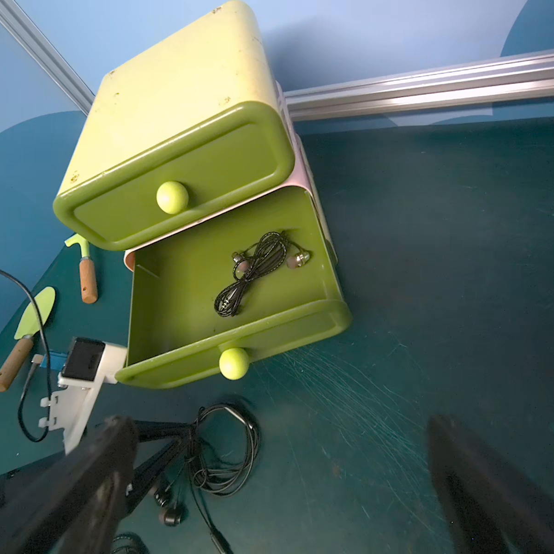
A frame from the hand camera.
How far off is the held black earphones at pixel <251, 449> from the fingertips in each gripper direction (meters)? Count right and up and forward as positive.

(-0.021, -0.204, +0.136)

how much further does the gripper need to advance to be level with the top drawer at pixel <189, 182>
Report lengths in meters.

0.185

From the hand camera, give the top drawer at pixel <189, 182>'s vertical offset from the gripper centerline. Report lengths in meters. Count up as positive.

+0.031

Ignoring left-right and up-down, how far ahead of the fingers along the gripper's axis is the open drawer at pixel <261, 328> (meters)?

0.124

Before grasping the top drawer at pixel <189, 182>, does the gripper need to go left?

yes

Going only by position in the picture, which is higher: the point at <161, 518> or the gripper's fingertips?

the gripper's fingertips

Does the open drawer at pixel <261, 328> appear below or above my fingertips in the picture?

above

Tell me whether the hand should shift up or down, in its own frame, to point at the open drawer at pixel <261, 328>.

down

